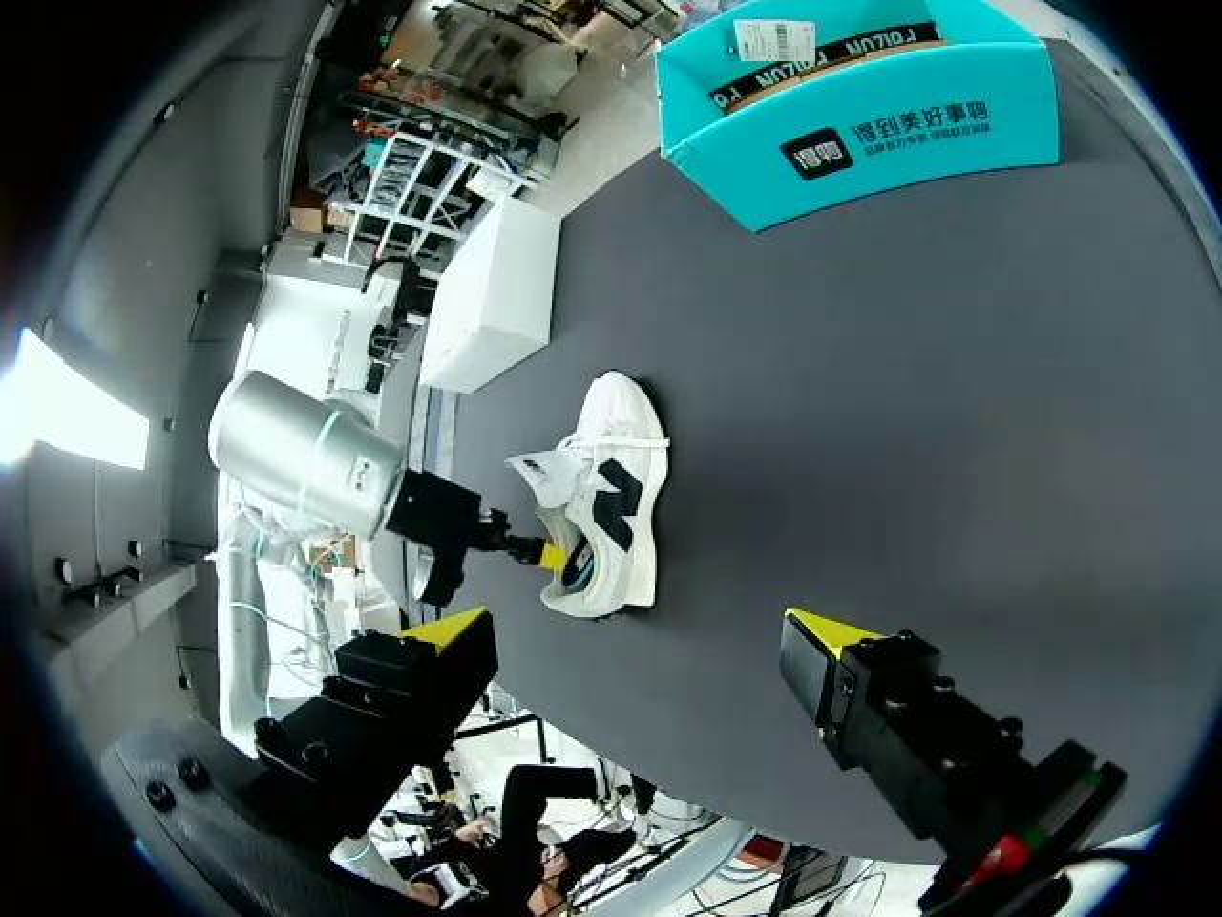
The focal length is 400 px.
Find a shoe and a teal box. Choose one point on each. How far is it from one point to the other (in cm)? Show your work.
Shoe: pixel (596, 486), depth: about 42.6 cm
Teal box: pixel (808, 144), depth: about 24.5 cm
Gap in the image plane: about 36.4 cm
Depth gap = 42.6 - 24.5 = 18.1 cm
Distance = sqrt(gap in the image plane^2 + depth gap^2) = sqrt(36.4^2 + 18.1^2) = 40.7 cm
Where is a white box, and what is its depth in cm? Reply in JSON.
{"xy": [489, 319], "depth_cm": 59.2}
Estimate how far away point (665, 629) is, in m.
0.44
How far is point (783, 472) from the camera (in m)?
0.36
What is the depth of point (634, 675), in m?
0.47
